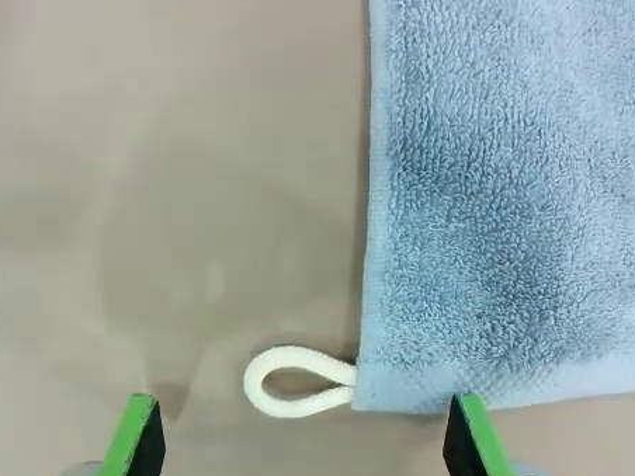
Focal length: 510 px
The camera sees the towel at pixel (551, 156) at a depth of 125 mm.
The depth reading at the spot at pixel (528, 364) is 142 mm.
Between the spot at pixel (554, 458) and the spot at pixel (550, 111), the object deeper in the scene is the spot at pixel (554, 458).
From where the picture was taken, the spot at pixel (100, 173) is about 123 mm away.
